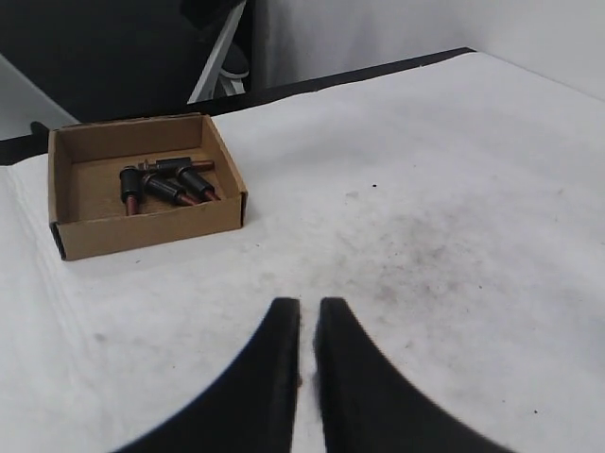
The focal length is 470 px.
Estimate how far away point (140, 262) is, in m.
0.383
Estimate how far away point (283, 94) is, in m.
0.668
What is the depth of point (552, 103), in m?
0.706
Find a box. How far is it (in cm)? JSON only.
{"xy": [91, 226], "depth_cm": 36.5}
